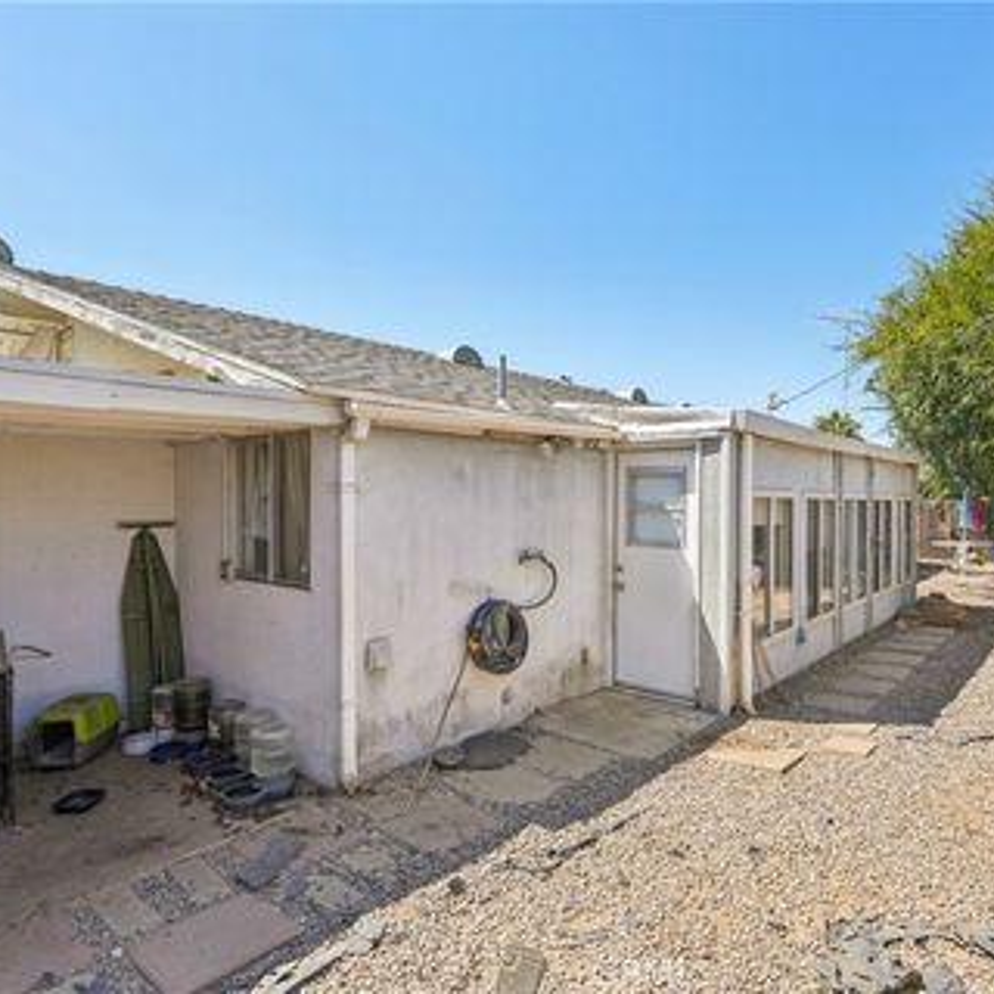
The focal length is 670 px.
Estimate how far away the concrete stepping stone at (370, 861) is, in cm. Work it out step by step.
Opposite edges: (335, 859), (406, 859)
True span ≈ 39.3 cm
Span in the image = 406 − 335 = 71 px
Depth = focal length × true span / span in the image = 670 × 39.3 / 71 = 370.9 cm
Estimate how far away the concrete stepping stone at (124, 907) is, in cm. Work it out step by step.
Opposite edges: (103, 890), (145, 932)
True span ≈ 28.8 cm
Span in the image = √((145 − 103)² + (932 − 890)²) = 59 px
Depth = focal length × true span / span in the image = 670 × 28.8 / 59 = 327.1 cm
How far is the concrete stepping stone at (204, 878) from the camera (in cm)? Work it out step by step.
Opposite edges: (185, 859), (216, 900)
True span ≈ 27.2 cm
Span in the image = √((216 − 185)² + (900 − 859)²) = 51 px
Depth = focal length × true span / span in the image = 670 × 27.2 / 51 = 357.3 cm
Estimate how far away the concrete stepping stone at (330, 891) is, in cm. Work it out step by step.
Opposite edges: (305, 885), (364, 900)
True span ≈ 30.3 cm
Span in the image = √((364 − 305)² + (900 − 885)²) = 61 px
Depth = focal length × true span / span in the image = 670 × 30.3 / 61 = 332.8 cm
